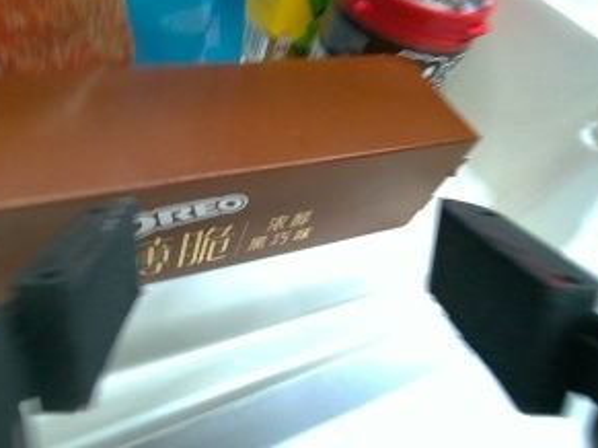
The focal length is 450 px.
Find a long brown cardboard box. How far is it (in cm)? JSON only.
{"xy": [116, 161], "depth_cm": 9.5}
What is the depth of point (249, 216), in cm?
14.0
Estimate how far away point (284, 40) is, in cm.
22.9
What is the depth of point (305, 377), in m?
0.14
